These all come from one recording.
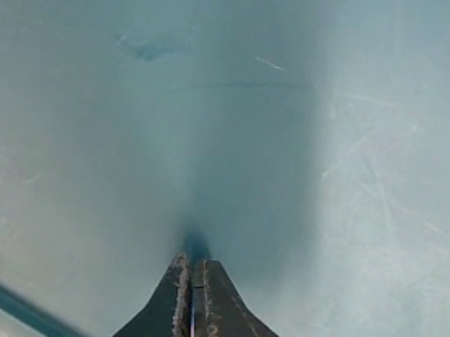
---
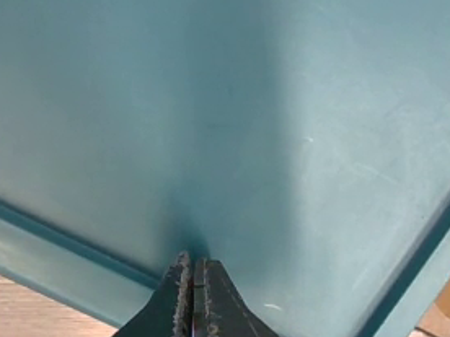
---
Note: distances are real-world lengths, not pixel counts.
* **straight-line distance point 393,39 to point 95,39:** 0.063m
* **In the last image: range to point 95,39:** 0.135m
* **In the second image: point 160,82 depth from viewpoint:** 0.138m
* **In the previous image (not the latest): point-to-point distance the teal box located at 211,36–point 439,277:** 0.081m
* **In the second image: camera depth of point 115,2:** 0.134m
